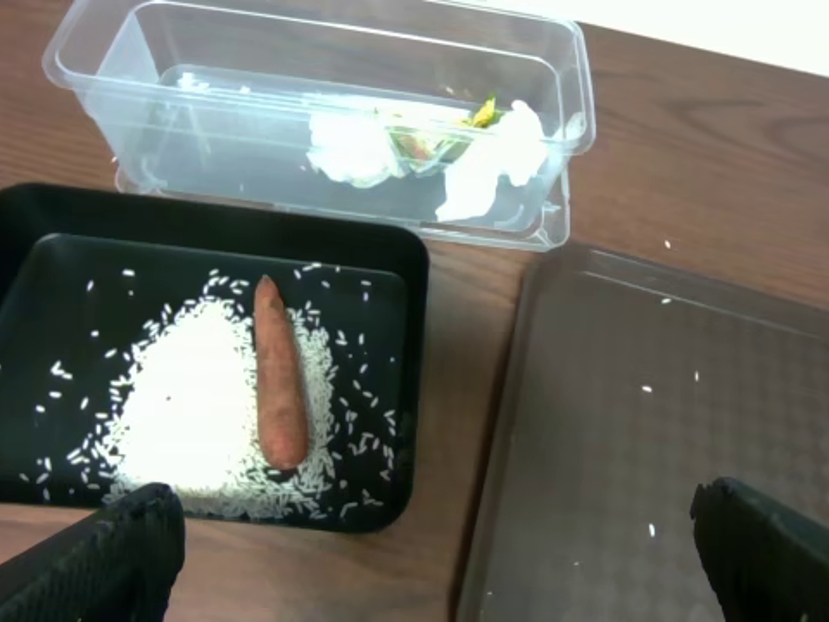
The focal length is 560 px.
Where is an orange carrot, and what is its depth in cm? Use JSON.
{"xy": [278, 384], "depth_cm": 31.3}
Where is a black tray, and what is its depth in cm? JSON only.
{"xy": [6, 292], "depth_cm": 34.2}
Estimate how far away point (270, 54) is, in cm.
42.2
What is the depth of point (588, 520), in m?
0.324
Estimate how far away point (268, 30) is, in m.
0.402
